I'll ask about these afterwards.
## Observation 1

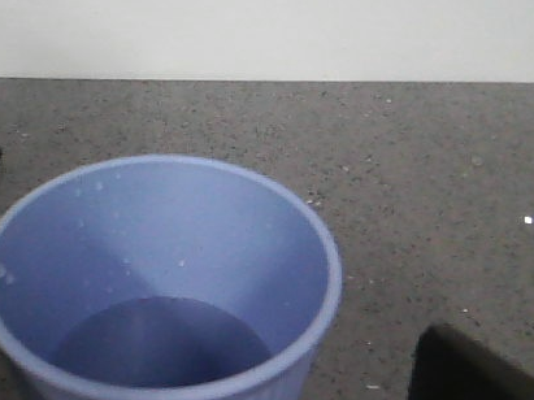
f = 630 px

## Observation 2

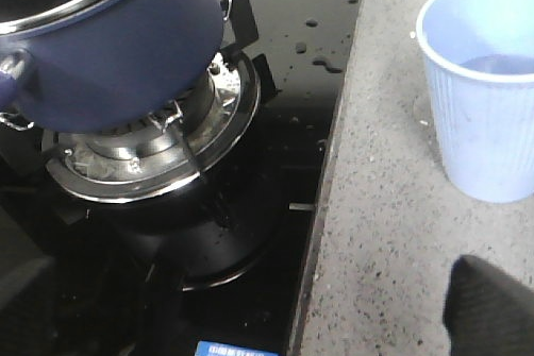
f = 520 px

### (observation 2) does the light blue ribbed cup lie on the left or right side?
Right

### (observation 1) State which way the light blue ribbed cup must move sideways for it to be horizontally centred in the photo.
Right

